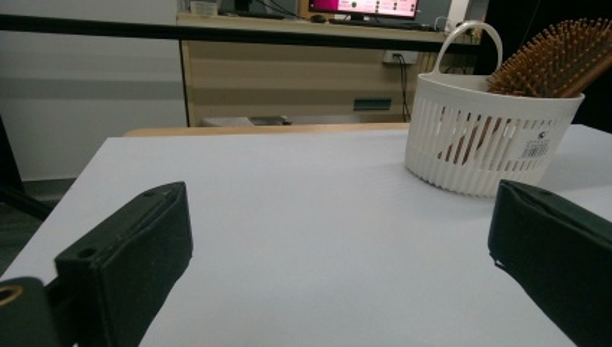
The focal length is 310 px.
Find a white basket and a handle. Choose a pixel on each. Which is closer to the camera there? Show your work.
White basket: at (485, 135), depth ≈ 27.8 cm
Handle: at (468, 25), depth ≈ 33.4 cm
Comparison: 27.8 < 33.4
Answer: white basket
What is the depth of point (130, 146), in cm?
36.2
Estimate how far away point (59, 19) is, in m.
0.847
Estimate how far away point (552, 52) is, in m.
0.319
